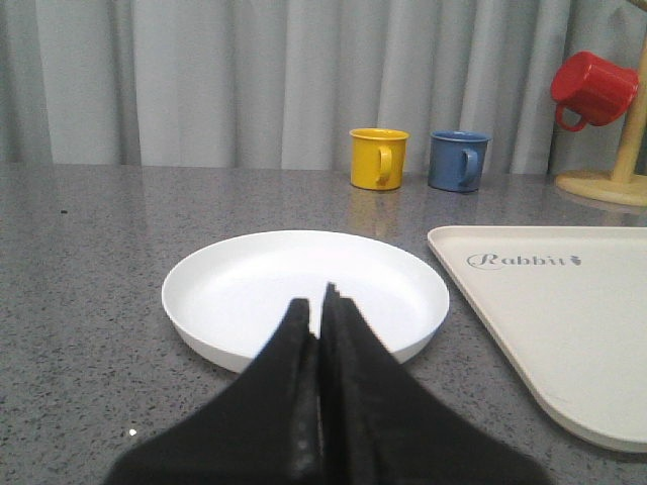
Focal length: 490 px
**what is the distance from camera to the point at column 218, row 269 minus the distance to the point at column 628, row 337
Tell me briefly.**
64 millimetres, approximately.

**Along the viewing direction, how far away is the point at column 190, row 388? Tell me briefly.**
Around 252 millimetres.

**the point at column 402, row 425 further than 100 millimetres from cam**
no

**How far are the point at column 218, row 269 and the point at column 325, row 173 from each other? Tell me briefly.**
The distance is about 358 millimetres.

**which of the point at column 130, row 288 and the point at column 325, row 173 does the camera see from farther away
Tell me briefly.**
The point at column 325, row 173 is the more distant one.

**How far from the camera would you say the point at column 555, row 176 is? Tell me briefly.**
737 millimetres from the camera.

